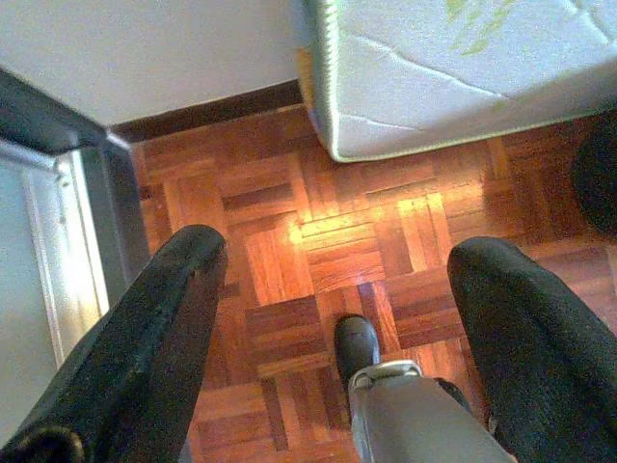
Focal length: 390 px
Quick one: depth of the spot at (146, 184)? Measure in millimeters. No need to be exact.
=> ~706 millimetres
Which object, the spot at (96, 63) or the parquet floor @ (318, 242), has more distance to the camera?
=> the parquet floor @ (318, 242)
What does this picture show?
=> It shows a view past two dark gripper fingers down to a wood-block floor, with a pale padded item at the top and a metal-edged frame on the left.
Depth-wise, the spot at (512, 203) or the spot at (152, 315): which comes first?
=> the spot at (152, 315)
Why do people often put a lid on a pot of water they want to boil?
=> The lid keeps heat in, so the water boils sooner.
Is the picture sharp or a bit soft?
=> It is a bit soft and grainy, with the nearest dark shapes looking blurry.
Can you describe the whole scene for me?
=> The camera looks down at a reddish-brown wood floor laid in small blocks, with a pale, stitched padded item along the top and a metal-edged frame on the left. Two dark, rounded gripper fingers reach in from the lower corners. Between them, near the bottom, are a grey object and a small dark rounded one.
